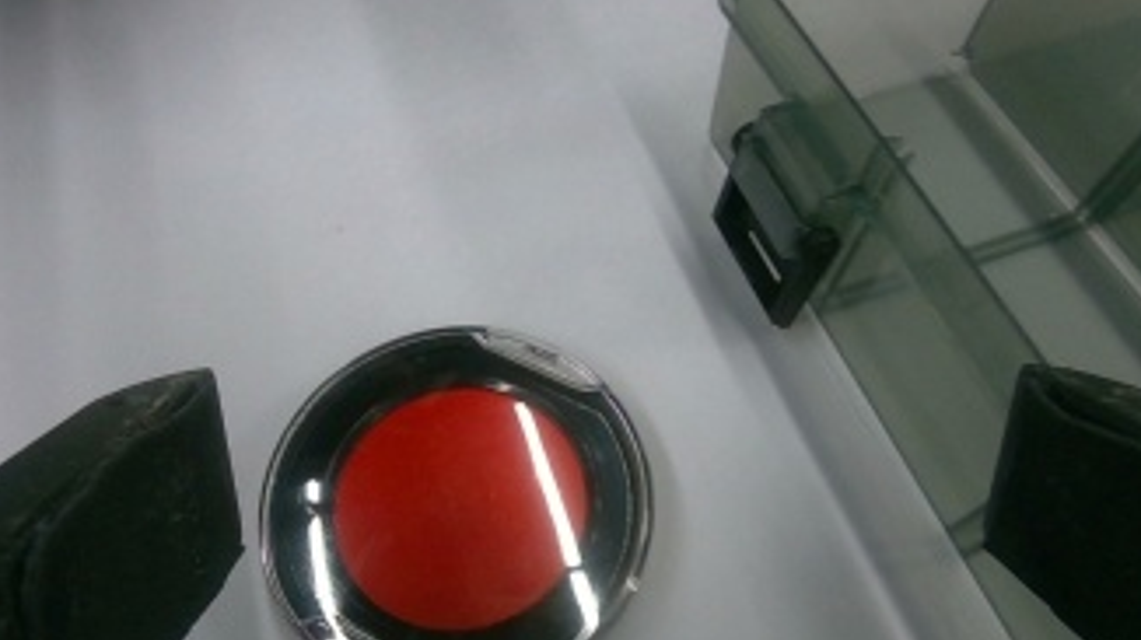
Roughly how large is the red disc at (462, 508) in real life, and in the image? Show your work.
Real span ~ 3.9 cm
Opposite edges: (334, 508), (586, 508)
Span in pixels = 586 - 334 = 252 px
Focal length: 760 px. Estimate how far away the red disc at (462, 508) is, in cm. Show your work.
Distance = focal length * real span / span in pixels = 760 * 3.9 / 252 = 11.8 cm
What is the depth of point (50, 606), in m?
0.058
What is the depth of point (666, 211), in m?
0.153
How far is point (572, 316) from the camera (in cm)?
14.3
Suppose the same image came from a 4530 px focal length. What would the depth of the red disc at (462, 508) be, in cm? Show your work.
Distance = focal length * real span / span in pixels = 4530 * 3.9 / 252 = 70.1 cm
